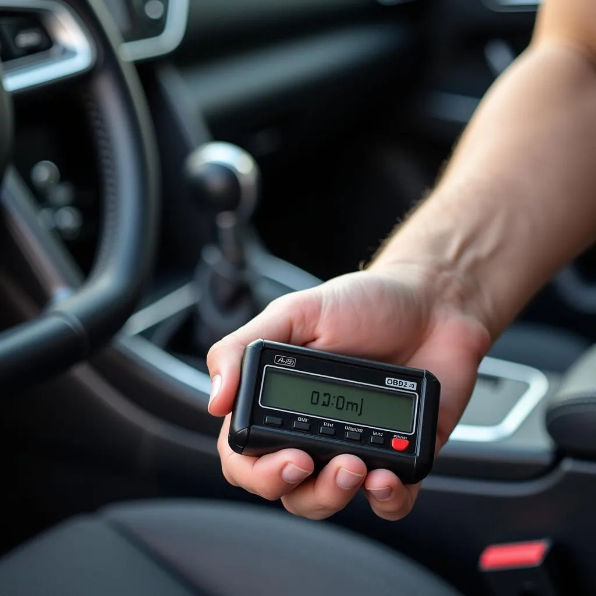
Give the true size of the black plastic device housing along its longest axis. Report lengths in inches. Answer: 3.9
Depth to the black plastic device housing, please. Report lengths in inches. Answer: 26.7
